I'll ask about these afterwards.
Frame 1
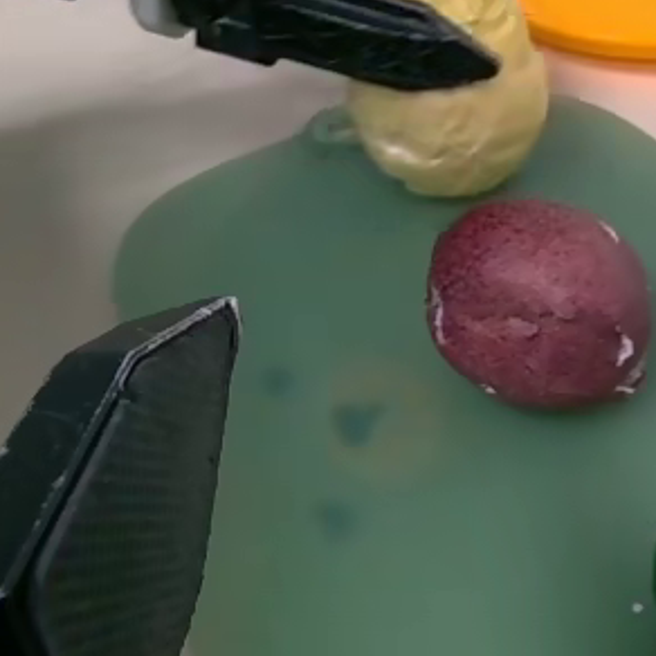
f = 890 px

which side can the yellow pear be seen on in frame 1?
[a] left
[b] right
b
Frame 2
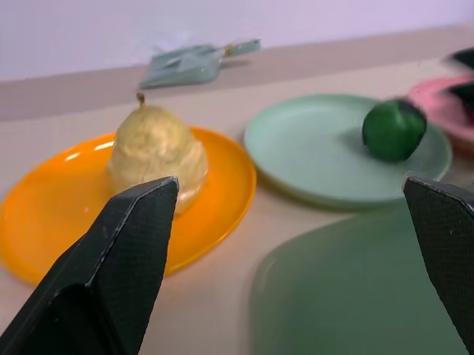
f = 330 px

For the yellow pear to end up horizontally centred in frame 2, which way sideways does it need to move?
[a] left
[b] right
b
